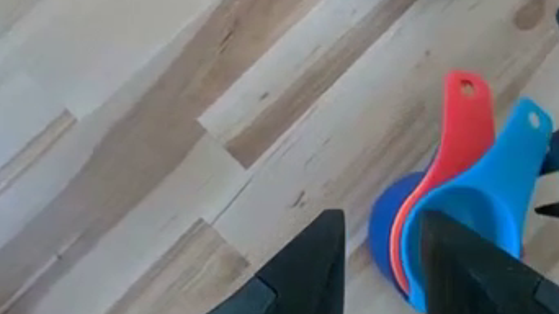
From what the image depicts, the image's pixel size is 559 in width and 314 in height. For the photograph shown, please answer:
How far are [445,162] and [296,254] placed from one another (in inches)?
8.64

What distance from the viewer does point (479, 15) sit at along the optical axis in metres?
0.36

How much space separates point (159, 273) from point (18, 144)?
0.11m

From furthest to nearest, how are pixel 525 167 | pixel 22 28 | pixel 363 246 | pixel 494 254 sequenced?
pixel 363 246, pixel 22 28, pixel 525 167, pixel 494 254

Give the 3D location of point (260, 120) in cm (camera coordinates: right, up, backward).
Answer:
(-1.1, 2.3, -33.9)

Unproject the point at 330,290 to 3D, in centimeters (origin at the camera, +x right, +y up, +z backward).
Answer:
(0.8, -2.0, -7.9)

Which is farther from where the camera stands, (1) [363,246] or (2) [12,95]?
(1) [363,246]

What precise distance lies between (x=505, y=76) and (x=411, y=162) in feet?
0.31

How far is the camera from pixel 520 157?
0.933 feet

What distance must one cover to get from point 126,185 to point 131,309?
0.07 m

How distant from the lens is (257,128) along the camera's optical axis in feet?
1.11

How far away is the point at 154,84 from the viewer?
0.33 m

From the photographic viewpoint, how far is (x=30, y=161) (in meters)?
0.32

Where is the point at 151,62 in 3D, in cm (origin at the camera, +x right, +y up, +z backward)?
(-7.6, 5.7, -32.8)

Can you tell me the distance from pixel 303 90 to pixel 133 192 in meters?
0.12

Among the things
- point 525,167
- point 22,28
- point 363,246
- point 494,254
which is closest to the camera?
point 494,254

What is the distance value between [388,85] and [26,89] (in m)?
0.22

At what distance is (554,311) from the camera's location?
6.2 cm

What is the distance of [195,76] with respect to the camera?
0.33 m

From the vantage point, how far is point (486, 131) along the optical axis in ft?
0.97

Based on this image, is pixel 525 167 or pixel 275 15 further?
pixel 275 15

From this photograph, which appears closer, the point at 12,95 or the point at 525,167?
the point at 525,167

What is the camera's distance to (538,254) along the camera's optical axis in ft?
1.22
